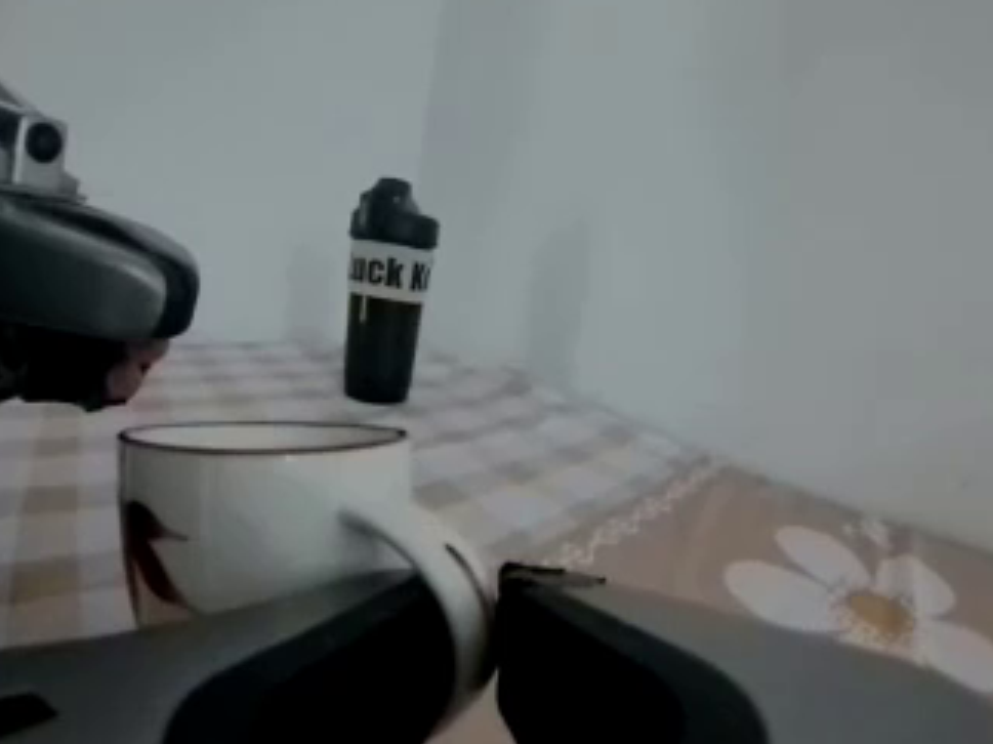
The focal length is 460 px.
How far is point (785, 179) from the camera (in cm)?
37.6
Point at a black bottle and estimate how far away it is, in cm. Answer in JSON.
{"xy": [382, 293], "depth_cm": 42.4}
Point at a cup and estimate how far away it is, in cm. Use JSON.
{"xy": [256, 505], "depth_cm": 9.0}
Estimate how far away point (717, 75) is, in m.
0.414
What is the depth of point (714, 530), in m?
0.284
